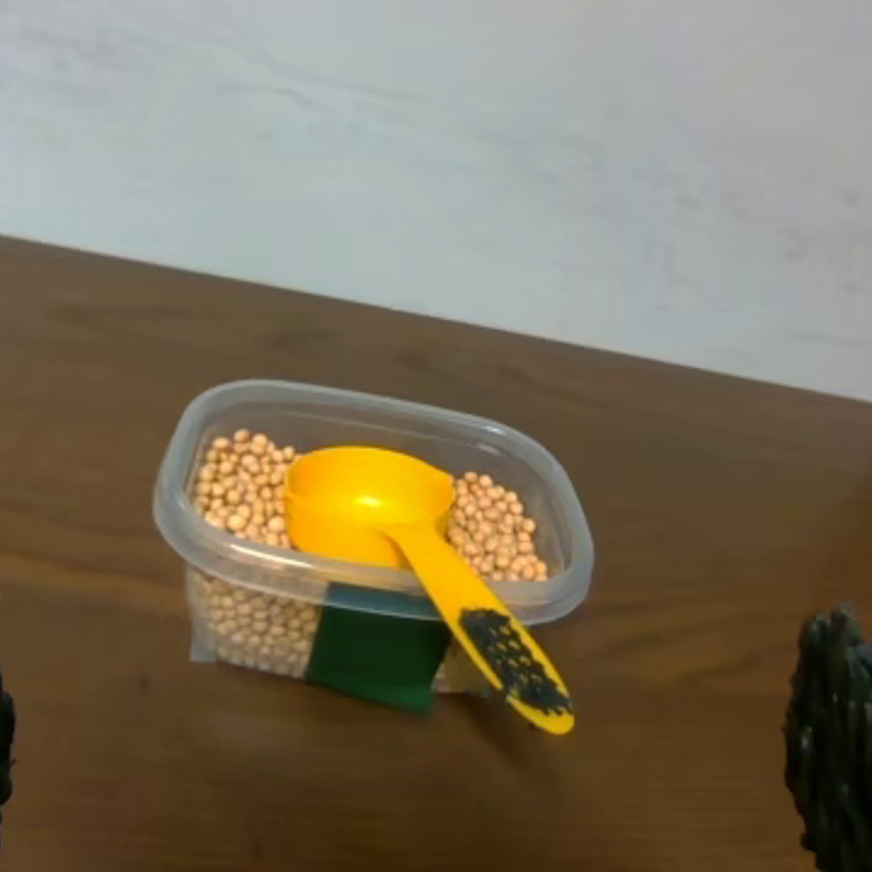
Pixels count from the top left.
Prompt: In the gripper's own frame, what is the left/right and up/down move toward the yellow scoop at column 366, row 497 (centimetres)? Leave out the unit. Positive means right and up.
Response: -0.7, -7.9

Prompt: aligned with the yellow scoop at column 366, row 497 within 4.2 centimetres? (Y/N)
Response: N

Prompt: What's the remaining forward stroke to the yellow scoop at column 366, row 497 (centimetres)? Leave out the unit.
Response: 19.6

